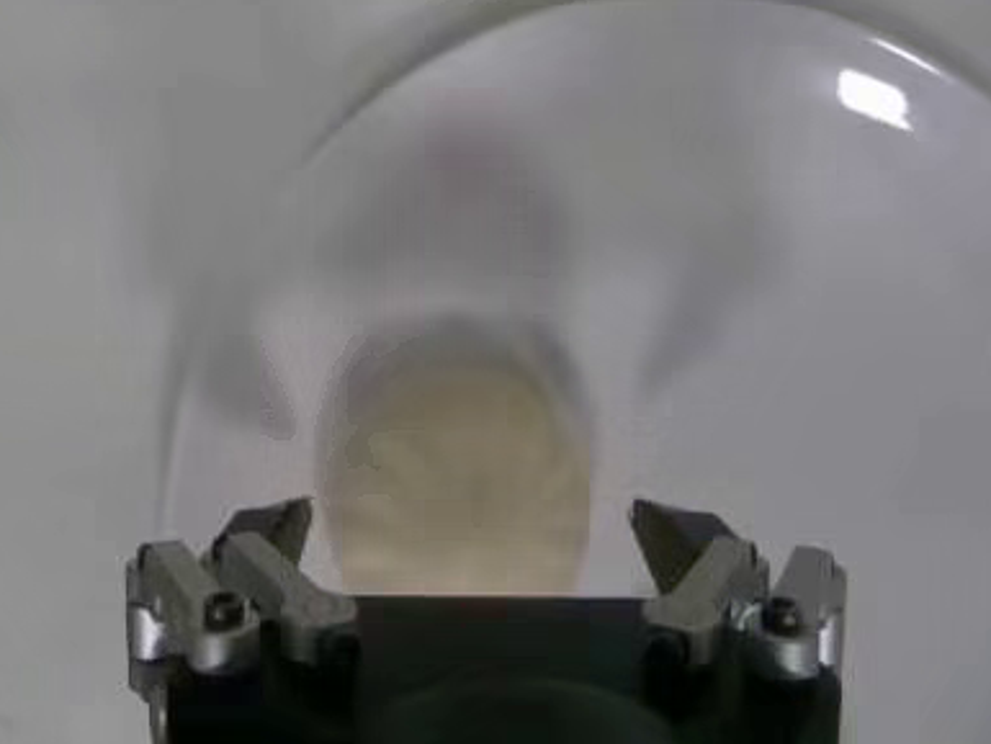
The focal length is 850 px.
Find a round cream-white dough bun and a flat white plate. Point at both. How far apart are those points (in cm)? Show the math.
Round cream-white dough bun: pixel (456, 459), depth: about 26.2 cm
Flat white plate: pixel (943, 302), depth: about 27.9 cm
Offset across the image: about 17.0 cm
Depth offset = 27.9 - 26.2 = 1.7 cm
Total distance = sqrt(offset across the image^2 + depth offset^2) = sqrt(17.0^2 + 1.7^2) = 17.1 cm
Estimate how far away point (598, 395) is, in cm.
27.0
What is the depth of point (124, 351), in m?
0.264
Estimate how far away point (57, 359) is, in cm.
26.3
